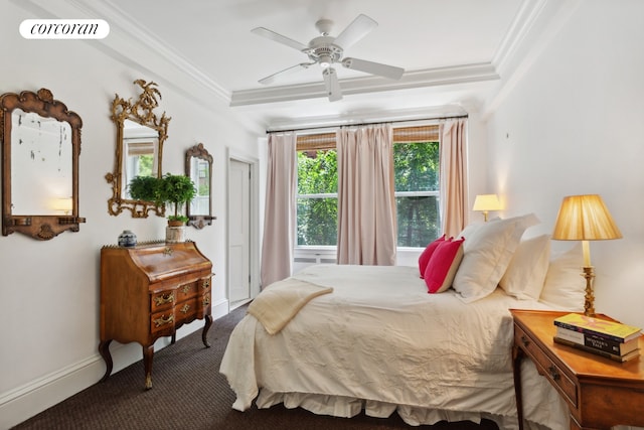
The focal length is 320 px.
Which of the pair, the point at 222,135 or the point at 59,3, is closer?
the point at 59,3

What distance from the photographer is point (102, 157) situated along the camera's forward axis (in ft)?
7.94

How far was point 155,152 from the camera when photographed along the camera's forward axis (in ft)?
9.52

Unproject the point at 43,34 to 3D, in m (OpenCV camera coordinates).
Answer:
(-1.76, -1.14, 2.01)

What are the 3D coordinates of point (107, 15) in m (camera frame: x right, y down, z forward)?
(-1.52, -1.41, 2.24)

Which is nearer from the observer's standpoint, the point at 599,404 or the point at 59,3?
the point at 599,404

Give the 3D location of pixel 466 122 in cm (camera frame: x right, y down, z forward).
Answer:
(192, -123, 421)

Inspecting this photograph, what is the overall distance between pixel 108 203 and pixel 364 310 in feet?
6.87

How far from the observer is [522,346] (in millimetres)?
1548

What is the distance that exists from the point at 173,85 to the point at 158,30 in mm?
588

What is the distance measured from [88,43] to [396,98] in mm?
3012

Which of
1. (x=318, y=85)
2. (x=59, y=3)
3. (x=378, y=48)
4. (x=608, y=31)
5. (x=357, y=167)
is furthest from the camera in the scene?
(x=357, y=167)

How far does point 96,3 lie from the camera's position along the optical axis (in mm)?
2141

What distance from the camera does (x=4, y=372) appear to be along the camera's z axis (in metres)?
1.80

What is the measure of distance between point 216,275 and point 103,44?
249 centimetres

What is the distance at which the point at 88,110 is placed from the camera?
91.0 inches

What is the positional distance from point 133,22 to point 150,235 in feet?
5.58

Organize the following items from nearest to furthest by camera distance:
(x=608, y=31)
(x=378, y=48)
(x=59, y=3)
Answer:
(x=608, y=31)
(x=59, y=3)
(x=378, y=48)

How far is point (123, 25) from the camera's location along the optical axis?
7.74 ft

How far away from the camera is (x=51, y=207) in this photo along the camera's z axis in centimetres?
205

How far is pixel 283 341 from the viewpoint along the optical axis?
6.33 feet

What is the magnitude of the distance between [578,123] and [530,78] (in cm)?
94

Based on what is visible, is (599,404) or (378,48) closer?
(599,404)
